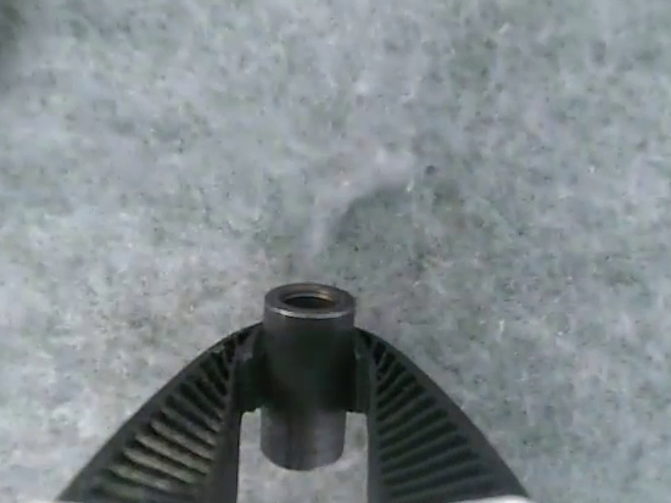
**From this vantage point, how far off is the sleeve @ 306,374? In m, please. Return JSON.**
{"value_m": 0.11}

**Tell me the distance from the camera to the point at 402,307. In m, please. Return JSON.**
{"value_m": 0.13}

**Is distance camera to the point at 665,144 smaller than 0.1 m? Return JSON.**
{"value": false}

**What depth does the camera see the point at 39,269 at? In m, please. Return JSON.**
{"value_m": 0.13}

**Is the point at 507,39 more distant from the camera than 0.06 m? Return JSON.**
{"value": true}

